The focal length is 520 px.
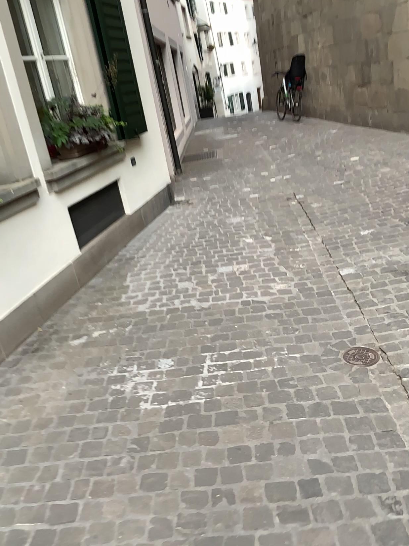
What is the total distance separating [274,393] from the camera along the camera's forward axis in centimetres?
241

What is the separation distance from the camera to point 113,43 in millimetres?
4873

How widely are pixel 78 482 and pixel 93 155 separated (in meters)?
2.94

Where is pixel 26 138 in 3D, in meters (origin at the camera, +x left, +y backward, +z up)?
(1.17, -3.49, 0.89)

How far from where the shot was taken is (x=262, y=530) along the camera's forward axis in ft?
5.61

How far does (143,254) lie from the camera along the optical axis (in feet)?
14.9

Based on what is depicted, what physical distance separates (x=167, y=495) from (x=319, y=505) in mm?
541

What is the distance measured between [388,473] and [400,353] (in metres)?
0.82

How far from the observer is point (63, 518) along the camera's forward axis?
1868mm

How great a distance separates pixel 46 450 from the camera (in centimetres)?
222

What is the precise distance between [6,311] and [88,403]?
3.13ft

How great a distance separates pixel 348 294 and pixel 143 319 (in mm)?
1304

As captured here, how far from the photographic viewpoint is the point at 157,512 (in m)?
1.83

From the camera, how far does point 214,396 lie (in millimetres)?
2452

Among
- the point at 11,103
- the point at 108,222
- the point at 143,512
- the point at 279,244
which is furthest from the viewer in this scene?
the point at 108,222

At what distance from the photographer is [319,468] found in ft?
6.34

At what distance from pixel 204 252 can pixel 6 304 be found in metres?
1.74

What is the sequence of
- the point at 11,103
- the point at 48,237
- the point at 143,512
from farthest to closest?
the point at 48,237
the point at 11,103
the point at 143,512

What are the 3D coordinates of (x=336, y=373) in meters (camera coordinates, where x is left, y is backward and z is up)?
(-0.63, -2.49, -0.48)

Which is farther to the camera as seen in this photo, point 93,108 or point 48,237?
point 93,108

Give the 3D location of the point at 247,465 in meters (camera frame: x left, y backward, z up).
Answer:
(-0.16, -2.00, -0.74)

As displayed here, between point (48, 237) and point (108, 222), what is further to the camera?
point (108, 222)

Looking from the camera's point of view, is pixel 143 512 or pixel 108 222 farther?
pixel 108 222
